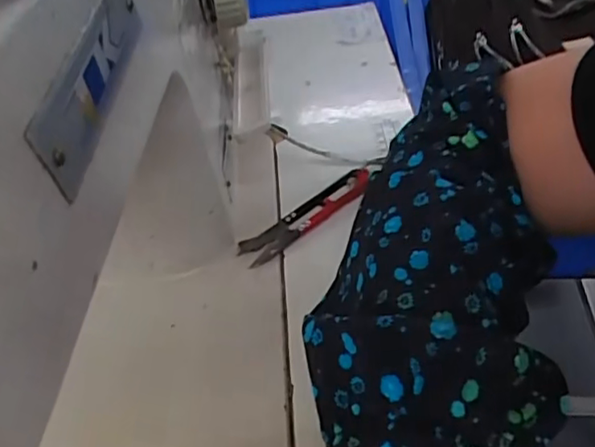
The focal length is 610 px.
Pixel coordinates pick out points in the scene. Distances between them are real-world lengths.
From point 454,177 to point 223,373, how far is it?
6.34 inches

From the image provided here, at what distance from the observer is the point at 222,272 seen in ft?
1.245

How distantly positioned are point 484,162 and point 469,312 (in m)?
0.087

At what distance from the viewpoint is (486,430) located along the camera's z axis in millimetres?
240

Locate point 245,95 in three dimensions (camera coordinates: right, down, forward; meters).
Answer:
(-0.035, -0.086, 0.408)

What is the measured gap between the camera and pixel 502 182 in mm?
312

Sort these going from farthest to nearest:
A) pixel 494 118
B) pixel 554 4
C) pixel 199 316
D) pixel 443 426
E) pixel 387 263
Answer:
1. pixel 554 4
2. pixel 199 316
3. pixel 494 118
4. pixel 387 263
5. pixel 443 426

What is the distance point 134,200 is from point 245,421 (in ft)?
0.438

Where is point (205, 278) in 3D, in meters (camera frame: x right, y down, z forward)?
(-0.057, 0.034, 0.376)

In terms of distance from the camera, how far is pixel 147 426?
1.029 ft

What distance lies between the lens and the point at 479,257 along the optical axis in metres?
0.285

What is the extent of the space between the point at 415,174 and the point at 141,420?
19.1cm

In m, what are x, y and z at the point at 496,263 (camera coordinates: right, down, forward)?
(0.094, 0.019, 0.287)

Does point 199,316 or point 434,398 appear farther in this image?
point 199,316

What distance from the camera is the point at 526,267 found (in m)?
0.297

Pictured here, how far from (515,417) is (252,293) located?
171 millimetres

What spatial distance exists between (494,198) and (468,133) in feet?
0.125

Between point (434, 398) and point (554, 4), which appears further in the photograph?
point (554, 4)

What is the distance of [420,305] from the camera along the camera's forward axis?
0.272 m

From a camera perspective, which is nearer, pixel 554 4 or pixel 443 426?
pixel 443 426

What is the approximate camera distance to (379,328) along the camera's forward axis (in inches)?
9.79

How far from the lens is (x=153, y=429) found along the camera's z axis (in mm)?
312

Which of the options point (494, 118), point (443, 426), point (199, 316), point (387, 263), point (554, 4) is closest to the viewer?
point (443, 426)
